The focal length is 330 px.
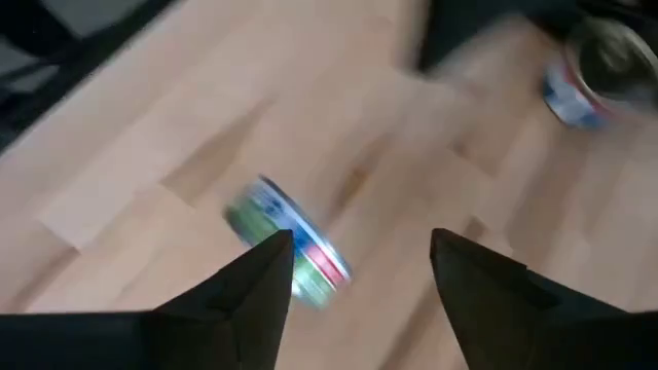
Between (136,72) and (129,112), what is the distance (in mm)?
36

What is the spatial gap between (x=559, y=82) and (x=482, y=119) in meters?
0.08

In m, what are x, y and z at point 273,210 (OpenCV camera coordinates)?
(-0.034, 0.013, 0.181)

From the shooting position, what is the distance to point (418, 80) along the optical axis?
30.9 cm

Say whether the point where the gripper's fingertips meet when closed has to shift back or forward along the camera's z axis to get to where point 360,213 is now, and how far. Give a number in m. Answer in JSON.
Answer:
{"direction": "forward", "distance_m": 0.160}

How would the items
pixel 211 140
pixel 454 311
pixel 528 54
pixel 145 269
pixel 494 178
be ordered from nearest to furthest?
pixel 454 311, pixel 145 269, pixel 211 140, pixel 494 178, pixel 528 54

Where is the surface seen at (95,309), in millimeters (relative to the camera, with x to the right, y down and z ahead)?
(-164, 84, 224)

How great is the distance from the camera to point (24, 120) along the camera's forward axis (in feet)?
0.81

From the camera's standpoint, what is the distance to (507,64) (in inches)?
12.95

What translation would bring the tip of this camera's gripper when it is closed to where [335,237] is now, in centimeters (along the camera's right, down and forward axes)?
(-1.1, 2.2, 15.1)

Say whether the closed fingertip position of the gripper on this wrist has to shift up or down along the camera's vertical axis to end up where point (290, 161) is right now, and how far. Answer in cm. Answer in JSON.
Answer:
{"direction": "up", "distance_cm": 3.8}

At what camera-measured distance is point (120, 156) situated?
25.2 centimetres

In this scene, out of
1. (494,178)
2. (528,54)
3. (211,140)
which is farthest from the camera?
(528,54)

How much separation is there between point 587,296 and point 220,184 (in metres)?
0.24

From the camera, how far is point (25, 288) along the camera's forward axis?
221mm

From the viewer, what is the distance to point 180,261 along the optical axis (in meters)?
0.24

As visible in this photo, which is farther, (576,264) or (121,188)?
(576,264)

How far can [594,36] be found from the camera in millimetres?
300

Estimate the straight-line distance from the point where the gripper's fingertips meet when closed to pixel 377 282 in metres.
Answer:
0.16

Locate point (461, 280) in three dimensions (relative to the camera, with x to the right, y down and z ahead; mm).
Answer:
(32, 24, 85)

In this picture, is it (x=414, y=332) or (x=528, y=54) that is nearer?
(x=414, y=332)

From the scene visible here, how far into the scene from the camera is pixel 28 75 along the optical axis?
25.6 centimetres

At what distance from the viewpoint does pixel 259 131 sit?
10.78 inches

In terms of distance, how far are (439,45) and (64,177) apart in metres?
0.27

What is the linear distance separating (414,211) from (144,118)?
230 mm

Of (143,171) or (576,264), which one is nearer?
(143,171)
